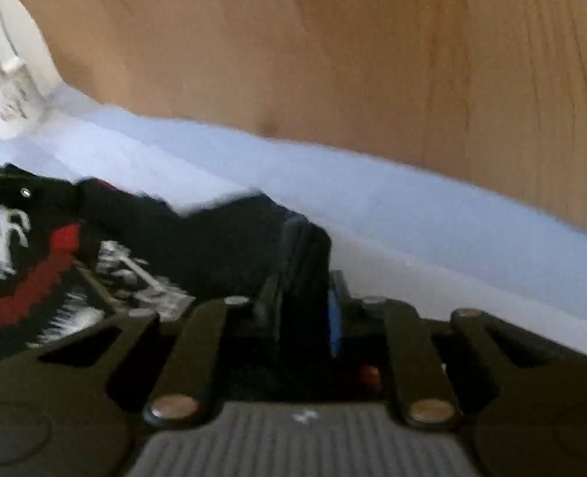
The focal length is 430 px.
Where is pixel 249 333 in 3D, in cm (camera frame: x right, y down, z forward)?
(-0.9, 2.0, 9.0)

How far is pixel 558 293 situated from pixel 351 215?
5.70 inches

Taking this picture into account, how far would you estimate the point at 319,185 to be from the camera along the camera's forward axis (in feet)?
1.038

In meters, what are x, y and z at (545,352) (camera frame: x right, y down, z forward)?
(0.046, 0.022, 0.069)

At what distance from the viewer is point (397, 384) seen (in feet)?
0.220

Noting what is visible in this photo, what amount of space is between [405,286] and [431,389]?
0.185 meters

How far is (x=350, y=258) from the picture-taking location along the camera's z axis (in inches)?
10.66

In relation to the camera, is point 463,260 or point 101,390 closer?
point 101,390

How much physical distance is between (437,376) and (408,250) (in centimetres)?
19.8

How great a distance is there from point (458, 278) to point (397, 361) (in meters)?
0.178

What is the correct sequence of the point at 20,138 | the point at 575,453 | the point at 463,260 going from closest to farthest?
the point at 575,453 → the point at 463,260 → the point at 20,138

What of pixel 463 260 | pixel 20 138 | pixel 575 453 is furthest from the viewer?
pixel 20 138

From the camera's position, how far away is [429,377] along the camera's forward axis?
68 mm

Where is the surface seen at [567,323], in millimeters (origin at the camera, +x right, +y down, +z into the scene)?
(141, 48, 190)

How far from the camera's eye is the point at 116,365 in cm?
6.8

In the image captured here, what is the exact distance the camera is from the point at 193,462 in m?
0.050

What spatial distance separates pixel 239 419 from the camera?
60 millimetres

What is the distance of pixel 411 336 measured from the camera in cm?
8.2

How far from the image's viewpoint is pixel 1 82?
0.436 meters

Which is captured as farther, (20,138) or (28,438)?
(20,138)

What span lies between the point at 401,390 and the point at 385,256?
0.202 meters

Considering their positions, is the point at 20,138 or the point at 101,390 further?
the point at 20,138

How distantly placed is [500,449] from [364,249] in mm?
224
